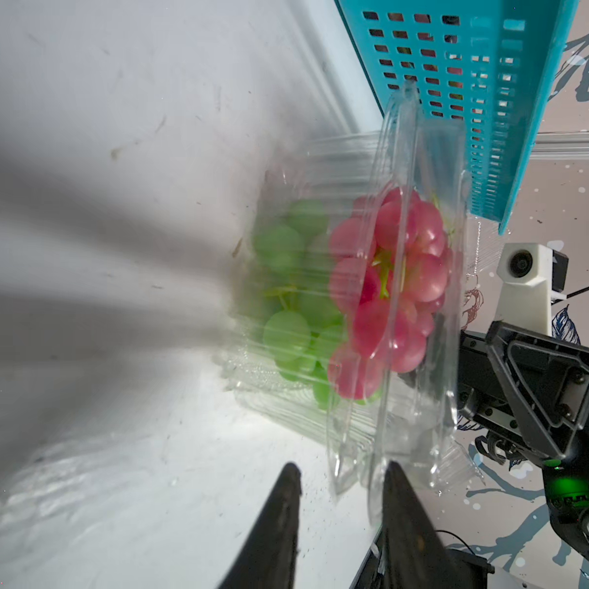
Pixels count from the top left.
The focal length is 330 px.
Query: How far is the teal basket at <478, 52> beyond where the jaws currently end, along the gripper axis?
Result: 13.0 cm more.
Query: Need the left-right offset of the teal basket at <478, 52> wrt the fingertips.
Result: Close to 6.7 cm to the right.
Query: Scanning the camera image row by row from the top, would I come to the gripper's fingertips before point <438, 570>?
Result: Yes.
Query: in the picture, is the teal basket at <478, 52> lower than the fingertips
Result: No.
